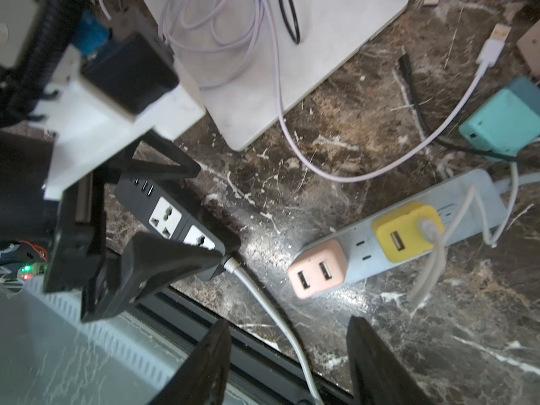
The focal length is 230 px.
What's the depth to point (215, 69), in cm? 25.5
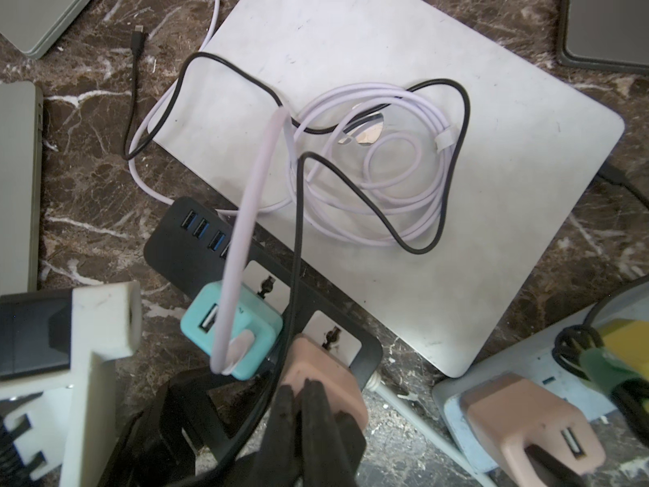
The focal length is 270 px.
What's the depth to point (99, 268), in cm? 21.7
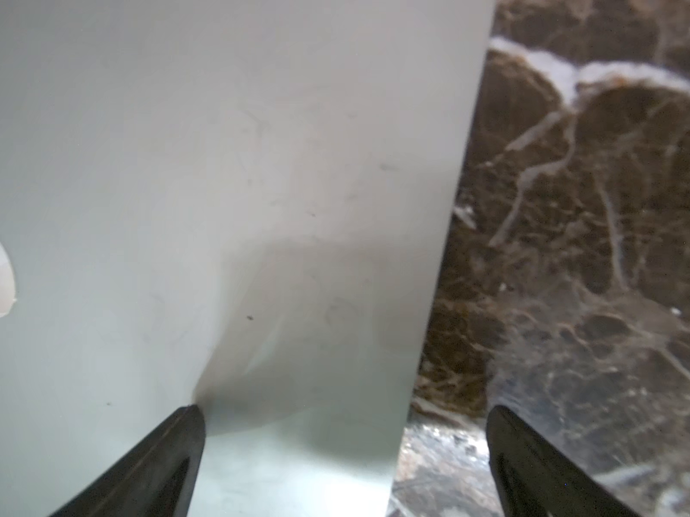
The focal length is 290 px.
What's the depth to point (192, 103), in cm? 8.4
